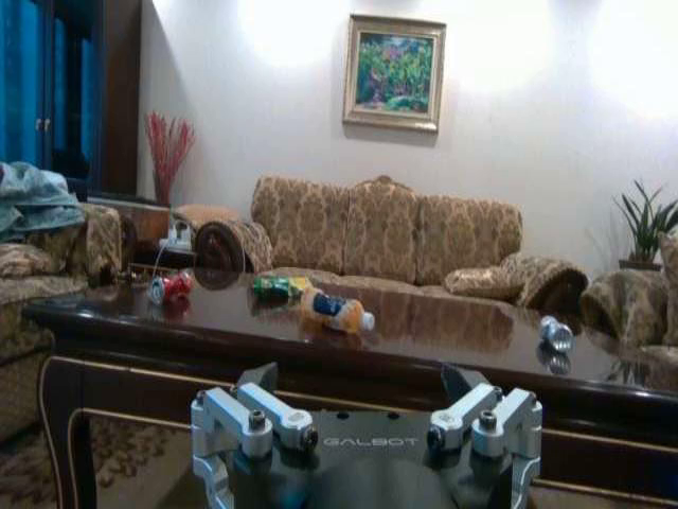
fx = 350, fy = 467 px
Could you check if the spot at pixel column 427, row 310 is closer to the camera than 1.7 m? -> yep
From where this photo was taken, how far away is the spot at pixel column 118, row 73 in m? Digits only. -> 2.71
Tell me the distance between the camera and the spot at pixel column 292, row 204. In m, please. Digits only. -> 2.64
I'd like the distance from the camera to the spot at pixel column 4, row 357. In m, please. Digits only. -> 1.13
